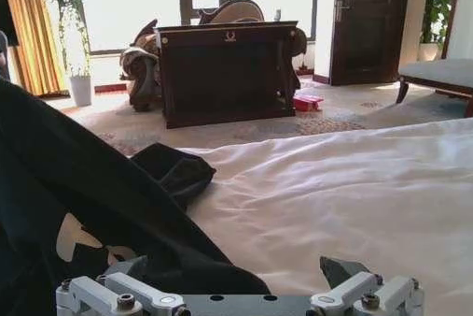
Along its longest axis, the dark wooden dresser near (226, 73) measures 1.14m.
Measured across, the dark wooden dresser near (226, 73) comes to 0.77m.
